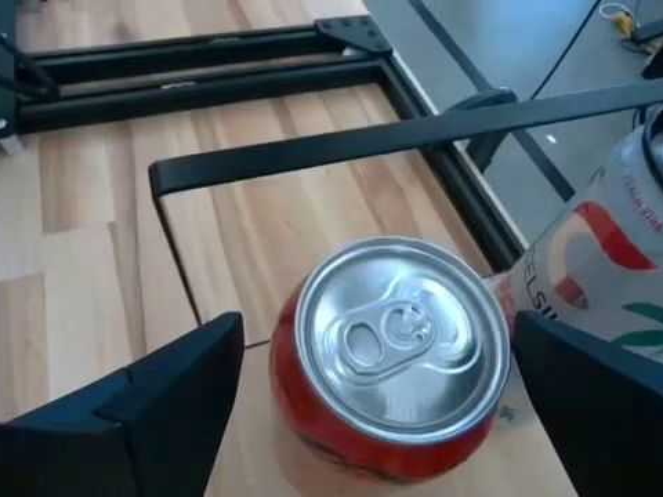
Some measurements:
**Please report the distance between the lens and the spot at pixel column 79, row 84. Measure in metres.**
0.377 m.

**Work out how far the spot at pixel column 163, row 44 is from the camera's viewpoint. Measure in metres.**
0.405 m.

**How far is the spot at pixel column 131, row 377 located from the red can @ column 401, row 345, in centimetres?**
6.2 cm.

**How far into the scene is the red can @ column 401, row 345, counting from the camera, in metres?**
0.109 m.

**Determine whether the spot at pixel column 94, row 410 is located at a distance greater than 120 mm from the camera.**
No.

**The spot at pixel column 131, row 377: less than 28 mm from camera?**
No.

